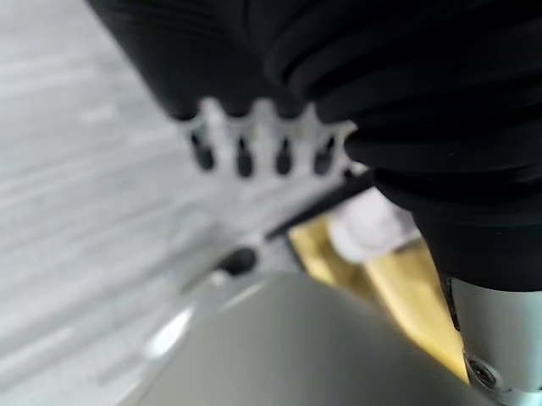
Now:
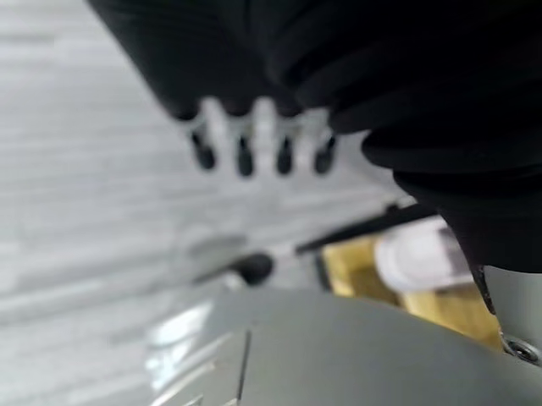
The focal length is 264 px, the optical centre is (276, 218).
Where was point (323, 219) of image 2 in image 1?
[283, 204]
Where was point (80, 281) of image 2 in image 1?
[47, 332]
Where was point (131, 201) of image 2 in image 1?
[80, 235]
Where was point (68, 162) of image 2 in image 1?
out of view
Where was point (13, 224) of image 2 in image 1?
out of view
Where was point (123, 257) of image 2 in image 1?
[87, 295]
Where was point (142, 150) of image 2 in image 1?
[76, 178]
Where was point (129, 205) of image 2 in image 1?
[79, 240]
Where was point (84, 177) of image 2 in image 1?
[18, 222]
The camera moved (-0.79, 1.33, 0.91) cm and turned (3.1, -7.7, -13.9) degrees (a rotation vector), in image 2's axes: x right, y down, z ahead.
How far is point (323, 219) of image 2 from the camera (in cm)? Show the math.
Same point in image 1: (283, 204)
Lens distortion: small
With the camera's turn undone = (283, 204) rotated by (-3.1, 7.7, 13.9) degrees = (320, 225)
Parallax in y = 225 - 219 = 6 px, too small to triangulate
Depth ≈ 67.1 cm
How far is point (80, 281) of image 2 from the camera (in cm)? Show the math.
Same point in image 1: (47, 332)
Lens distortion: small
With the camera's turn undone = (47, 332) rotated by (-3.1, 7.7, 13.9) degrees = (80, 286)
Parallax in y = 286 - 281 = 5 px, too small to triangulate
Depth ≈ 50.8 cm
